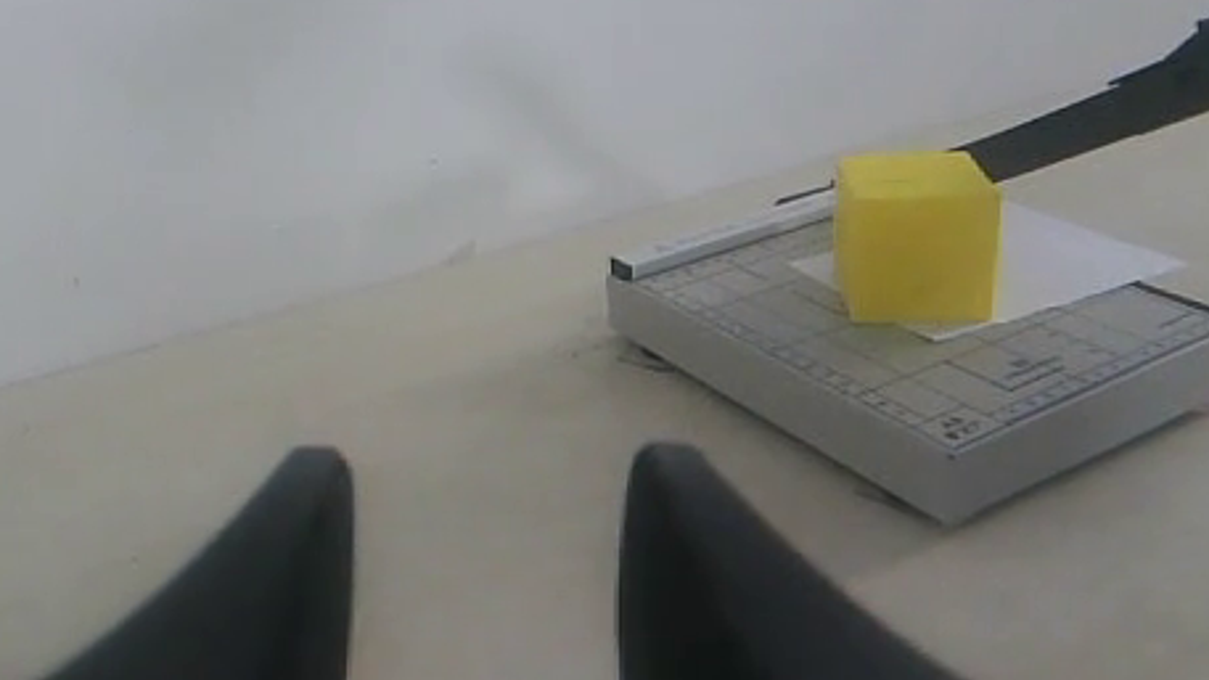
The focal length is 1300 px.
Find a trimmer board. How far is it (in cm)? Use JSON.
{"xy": [956, 424], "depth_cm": 50.7}
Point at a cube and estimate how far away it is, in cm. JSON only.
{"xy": [914, 212], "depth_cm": 56.8}
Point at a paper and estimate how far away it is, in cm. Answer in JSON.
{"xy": [1054, 260], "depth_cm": 63.5}
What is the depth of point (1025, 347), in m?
0.56
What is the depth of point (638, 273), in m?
0.65
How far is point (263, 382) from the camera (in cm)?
66.3
